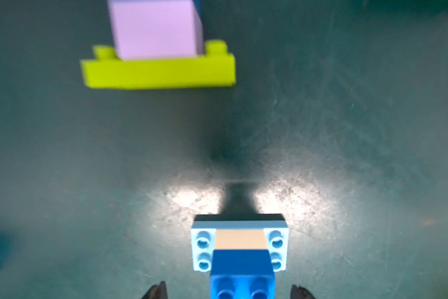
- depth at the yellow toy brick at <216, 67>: 90 mm
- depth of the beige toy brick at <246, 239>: 125 mm
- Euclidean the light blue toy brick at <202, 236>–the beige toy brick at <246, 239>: 28 mm
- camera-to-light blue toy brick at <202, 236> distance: 135 mm
